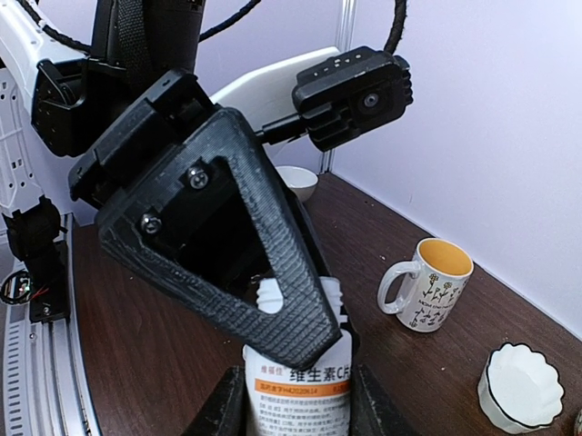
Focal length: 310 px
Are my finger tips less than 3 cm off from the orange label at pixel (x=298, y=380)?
Yes
